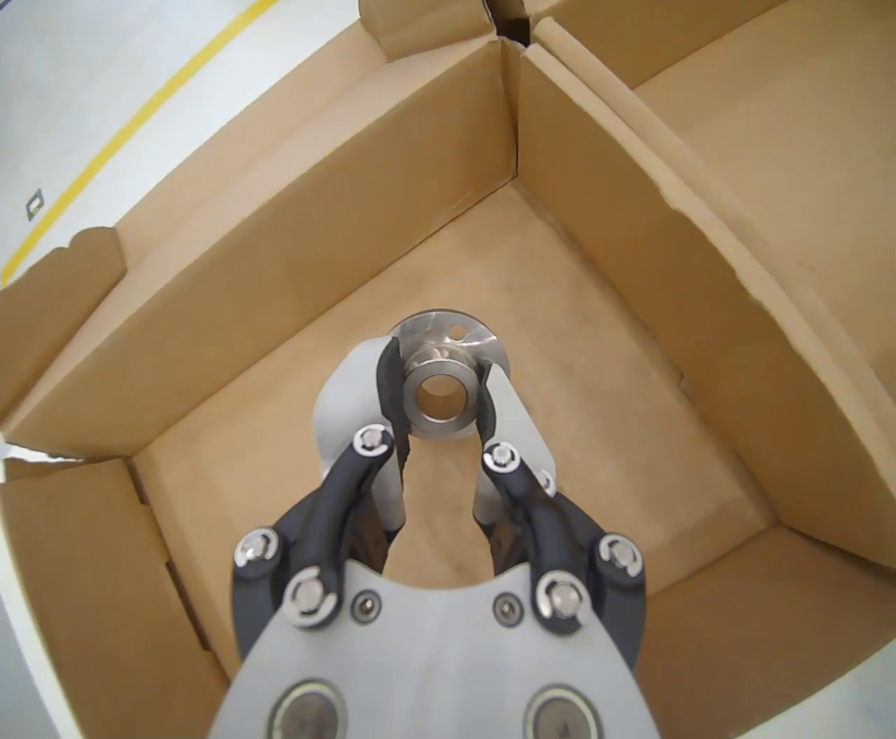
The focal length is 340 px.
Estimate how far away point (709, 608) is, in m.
0.118
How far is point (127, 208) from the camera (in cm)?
125.9
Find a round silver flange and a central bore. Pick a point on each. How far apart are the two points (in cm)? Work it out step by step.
Round silver flange: pixel (446, 347), depth: about 12.7 cm
Central bore: pixel (439, 396), depth: about 13.5 cm
Gap in the image plane: about 1.9 cm
Depth gap = 13.5 - 12.7 = 0.8 cm
Straight-line distance = sqrt(gap in the image plane^2 + depth gap^2) = sqrt(1.9^2 + 0.8^2) = 2.1 cm
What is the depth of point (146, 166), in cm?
126.5
